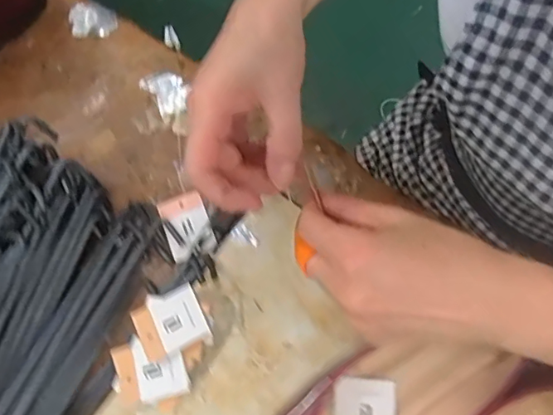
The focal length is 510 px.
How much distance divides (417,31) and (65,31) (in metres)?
0.399

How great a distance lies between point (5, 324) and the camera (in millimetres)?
401

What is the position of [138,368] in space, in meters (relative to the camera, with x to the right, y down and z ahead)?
(-0.106, 0.124, 0.401)

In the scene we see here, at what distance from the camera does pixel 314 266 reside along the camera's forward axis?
0.291m

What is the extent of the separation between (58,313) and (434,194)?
1.110 ft

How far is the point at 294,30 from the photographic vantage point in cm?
29.7

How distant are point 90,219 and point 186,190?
8.0cm

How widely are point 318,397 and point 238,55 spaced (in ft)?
0.774

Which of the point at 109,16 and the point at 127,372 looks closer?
the point at 127,372

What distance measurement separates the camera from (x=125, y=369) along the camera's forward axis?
405 mm

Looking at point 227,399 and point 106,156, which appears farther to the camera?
point 106,156

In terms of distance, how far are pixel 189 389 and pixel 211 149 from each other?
196 millimetres

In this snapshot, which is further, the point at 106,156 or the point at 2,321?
the point at 106,156

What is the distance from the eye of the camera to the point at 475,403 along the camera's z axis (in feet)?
1.168

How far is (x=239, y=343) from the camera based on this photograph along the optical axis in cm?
40.3

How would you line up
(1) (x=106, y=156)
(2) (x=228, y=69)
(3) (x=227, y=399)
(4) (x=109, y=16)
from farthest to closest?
1. (4) (x=109, y=16)
2. (1) (x=106, y=156)
3. (3) (x=227, y=399)
4. (2) (x=228, y=69)

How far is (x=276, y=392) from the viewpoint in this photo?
391mm

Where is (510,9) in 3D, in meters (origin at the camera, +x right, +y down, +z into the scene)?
(0.112, -0.094, 0.240)

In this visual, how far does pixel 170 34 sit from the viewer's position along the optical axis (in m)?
0.502

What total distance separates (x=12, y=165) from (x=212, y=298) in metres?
0.188

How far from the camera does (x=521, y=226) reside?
0.378 m

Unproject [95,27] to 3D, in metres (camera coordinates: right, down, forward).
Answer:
(-0.179, -0.178, 0.521)

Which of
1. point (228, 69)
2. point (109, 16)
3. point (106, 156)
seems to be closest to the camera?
point (228, 69)
